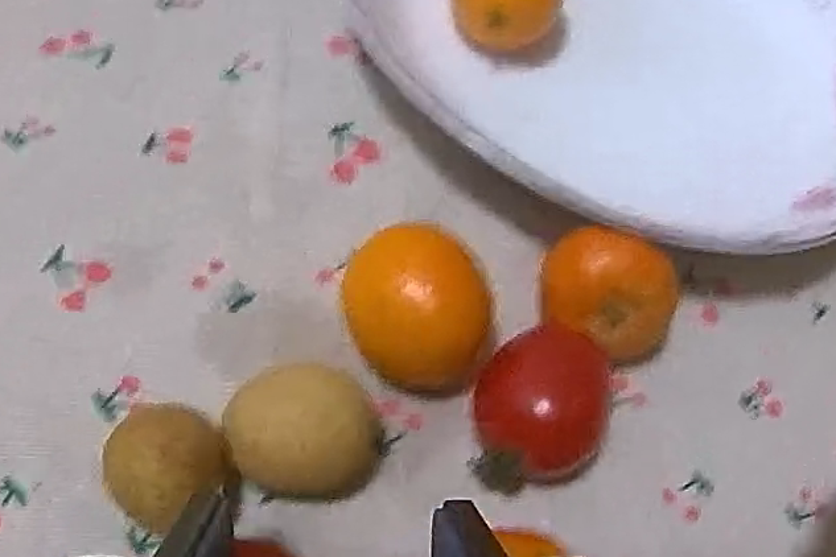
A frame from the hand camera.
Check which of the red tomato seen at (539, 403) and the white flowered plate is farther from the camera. The white flowered plate
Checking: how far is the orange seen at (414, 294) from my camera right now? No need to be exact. 207 mm
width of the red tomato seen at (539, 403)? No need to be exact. 30 mm
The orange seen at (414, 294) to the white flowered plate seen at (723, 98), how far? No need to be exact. 143 mm
